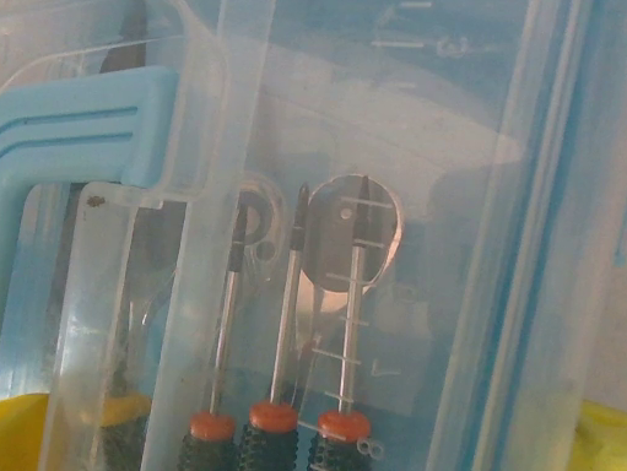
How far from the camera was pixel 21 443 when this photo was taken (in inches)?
2.98

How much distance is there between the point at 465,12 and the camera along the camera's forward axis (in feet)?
0.434

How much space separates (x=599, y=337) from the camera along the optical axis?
160 millimetres

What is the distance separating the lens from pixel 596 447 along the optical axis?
0.074m

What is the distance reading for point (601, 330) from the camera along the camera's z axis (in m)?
0.160

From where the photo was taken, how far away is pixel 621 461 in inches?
2.70

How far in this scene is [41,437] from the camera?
0.268 ft

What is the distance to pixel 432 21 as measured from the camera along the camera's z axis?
0.442 ft

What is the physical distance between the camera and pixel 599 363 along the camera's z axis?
0.523 ft
